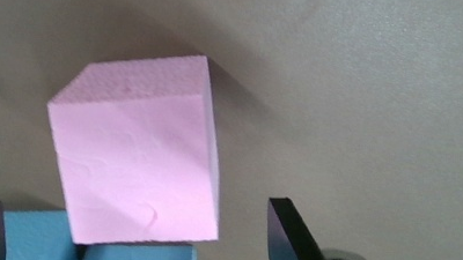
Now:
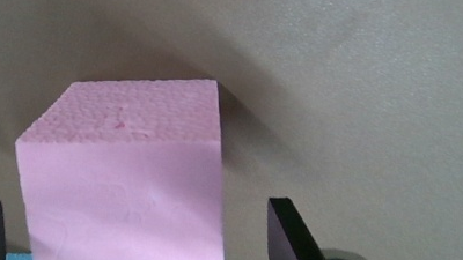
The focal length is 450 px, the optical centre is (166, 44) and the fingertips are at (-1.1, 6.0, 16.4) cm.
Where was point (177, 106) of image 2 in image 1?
[172, 75]
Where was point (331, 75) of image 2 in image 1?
[301, 46]
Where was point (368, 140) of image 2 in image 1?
[336, 99]
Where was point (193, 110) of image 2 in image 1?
[184, 76]
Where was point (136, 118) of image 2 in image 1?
[139, 84]
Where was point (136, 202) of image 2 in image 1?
[142, 146]
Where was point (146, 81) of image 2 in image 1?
[149, 59]
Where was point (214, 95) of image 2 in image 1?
[203, 66]
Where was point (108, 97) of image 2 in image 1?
[118, 72]
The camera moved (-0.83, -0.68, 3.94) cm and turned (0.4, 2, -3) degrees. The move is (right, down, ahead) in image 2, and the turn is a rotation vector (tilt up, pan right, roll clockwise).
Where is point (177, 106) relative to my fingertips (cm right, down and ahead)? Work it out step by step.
Same point in image 1: (172, 75)
Lens distortion: small
Corrected for the turn = (172, 75) rotated by (-0.4, -2, 3) degrees = (155, 78)
Parallax in y = 78 - 106 = -28 px
Pixels from centre = 78 - 44 = 34 px
Depth = (focal length × move down - pixels from centre × move ahead) / parallax = (450 × (-0.68) - 34 × 3.94) / (-28) = (-306 - 133.96) / (-28) = -439.96 / (-28) = 15.7 cm
Right of the camera = (x - centre x) × depth / focal length = (177 - 166) × 15.7 / 450 = 0.4 cm
Down from the camera = (y - centre y) × depth / focal length = (106 - 44) × 15.7 / 450 = 2.2 cm
From the fingertips = (right, down, depth) - fingertips = (0.4, 2.2, 15.7) - (-1.1, 6.0, 16.4) = (1.5, -3.8, -0.7) cm
Between the fingers? no
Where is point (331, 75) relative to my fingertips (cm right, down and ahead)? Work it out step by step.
Same point in image 1: (301, 46)
Lens distortion: small
Corrected for the turn = (301, 46) rotated by (-0.4, -2, 3) degrees = (284, 56)
Parallax in x = 284 - 331 = -47 px
Pixels from centre = 284 - 166 = 118 px
Depth = (focal length × move right - pixels from centre × move ahead) / parallax = (450 × (-0.83) - 118 × 3.94) / (-47) = (-373.5 - 464.92) / (-47) = -838.42 / (-47) = 17.8 cm
Right of the camera = (x - centre x) × depth / focal length = (331 - 166) × 17.8 / 450 = 6.5 cm
Down from the camera = (y - centre y) × depth / focal length = (75 - 44) × 17.8 / 450 = 1.2 cm
From the fingertips = (right, down, depth) - fingertips = (6.5, 1.2, 17.8) - (-1.1, 6.0, 16.4) = (7.6, -4.8, 1.4) cm
Between the fingers? no
